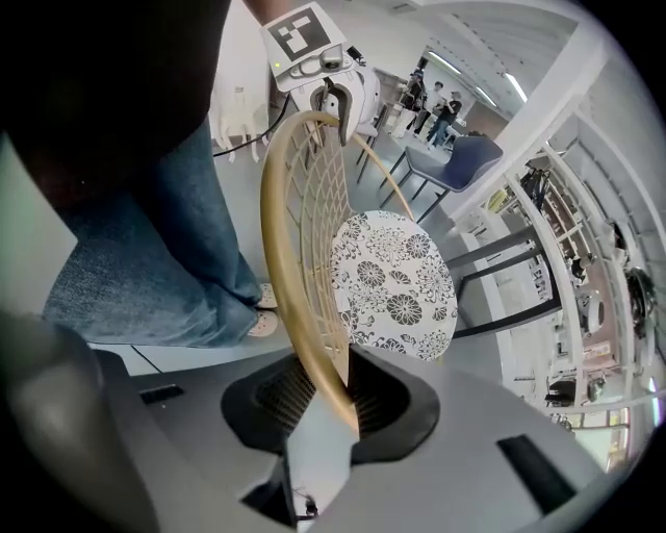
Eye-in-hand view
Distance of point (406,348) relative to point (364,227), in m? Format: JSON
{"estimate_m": 0.309}
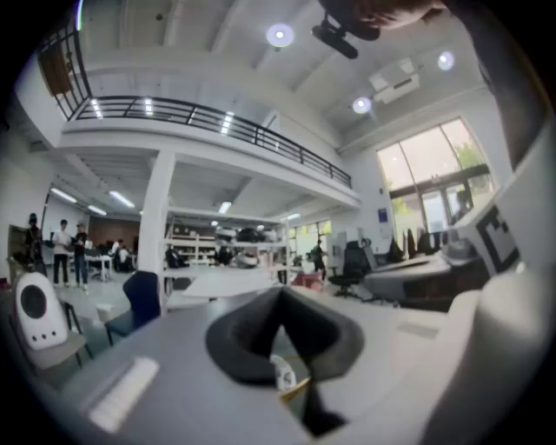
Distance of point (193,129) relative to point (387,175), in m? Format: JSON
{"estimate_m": 4.693}
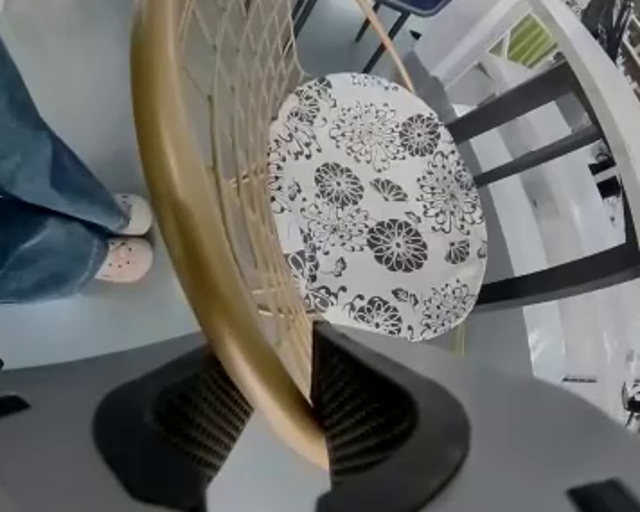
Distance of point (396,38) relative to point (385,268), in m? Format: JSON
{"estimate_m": 1.432}
